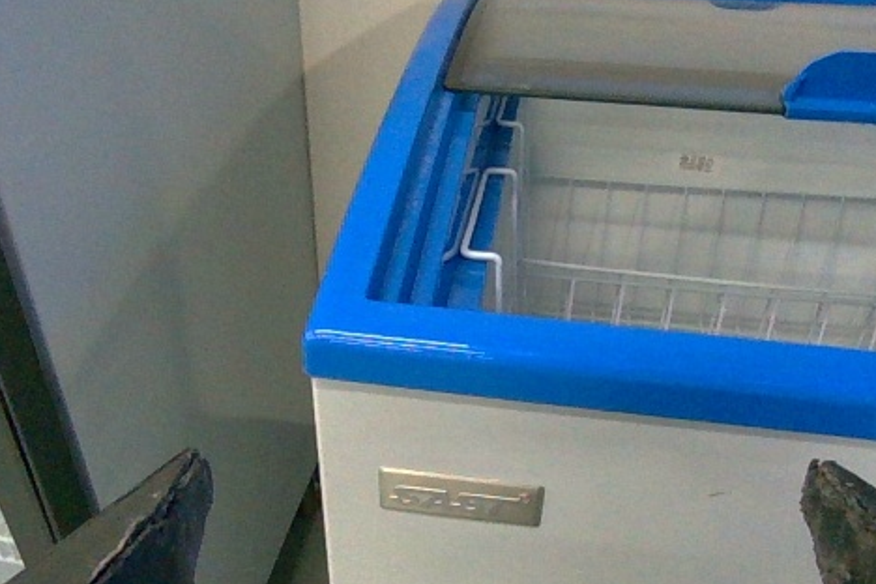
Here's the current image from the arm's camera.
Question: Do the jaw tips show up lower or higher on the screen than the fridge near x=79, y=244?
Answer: Lower.

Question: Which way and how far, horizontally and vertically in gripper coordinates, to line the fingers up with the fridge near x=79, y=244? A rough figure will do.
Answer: 9 inches to the left; 5 inches down.

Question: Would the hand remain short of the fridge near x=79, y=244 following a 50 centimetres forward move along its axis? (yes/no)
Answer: No.

